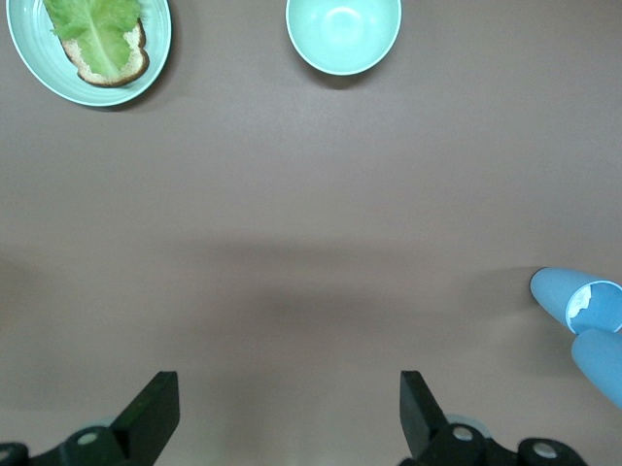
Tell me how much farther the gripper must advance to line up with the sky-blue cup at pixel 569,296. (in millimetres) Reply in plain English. Looks like 301 mm.
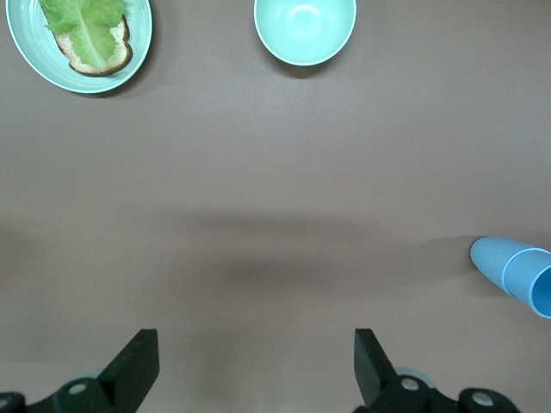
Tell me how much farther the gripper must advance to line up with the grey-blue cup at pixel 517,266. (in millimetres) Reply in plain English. Looks like 281 mm.
